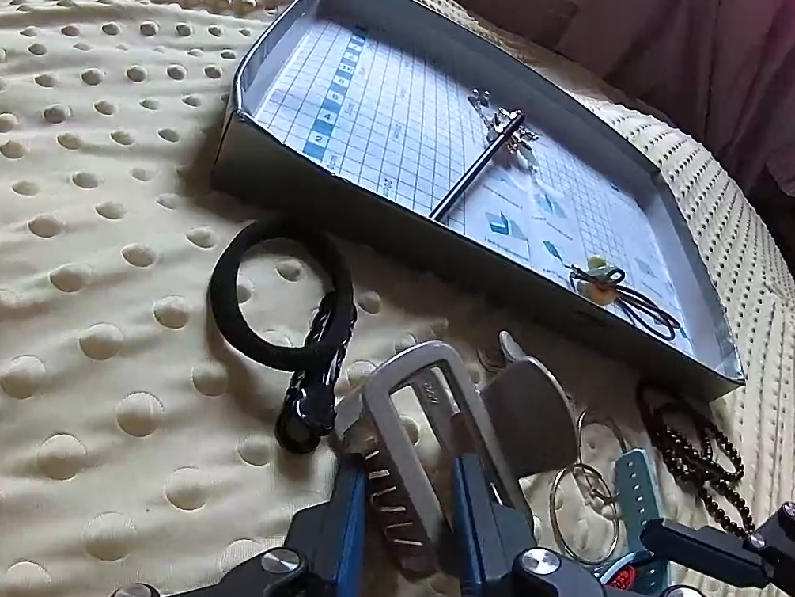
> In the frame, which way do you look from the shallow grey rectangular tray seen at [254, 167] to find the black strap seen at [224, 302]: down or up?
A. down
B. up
A
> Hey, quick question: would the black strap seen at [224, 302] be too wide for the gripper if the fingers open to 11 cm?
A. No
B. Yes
A
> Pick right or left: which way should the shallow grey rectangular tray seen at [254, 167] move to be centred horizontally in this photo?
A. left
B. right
B
